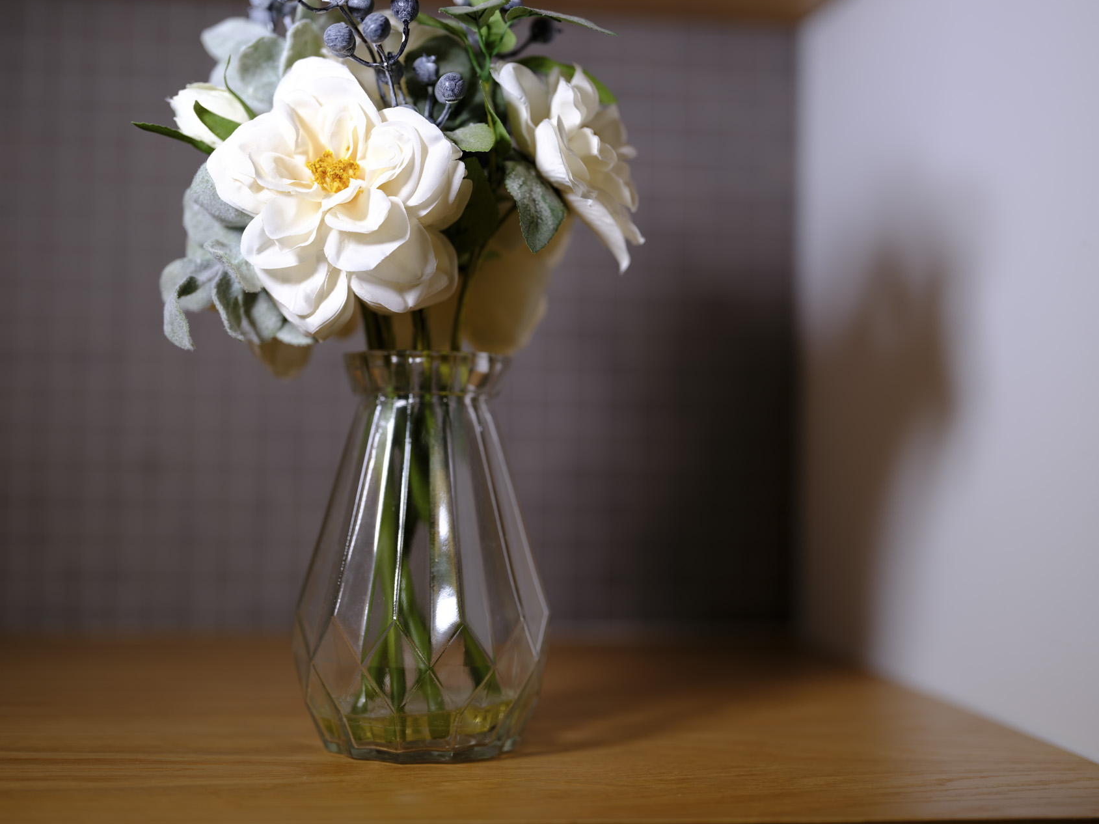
Judging from the image, the faceted glass vase located at (421, 573) is about 13.4 centimetres long.
The white rose located at (342, 199) is approximately 7.9 centimetres in width.
In reality, the faceted glass vase located at (421, 573) is 7.5 centimetres wide.
The straight-line distance between the faceted glass vase located at (421, 573) and the white rose located at (342, 199) is 12.5 centimetres.
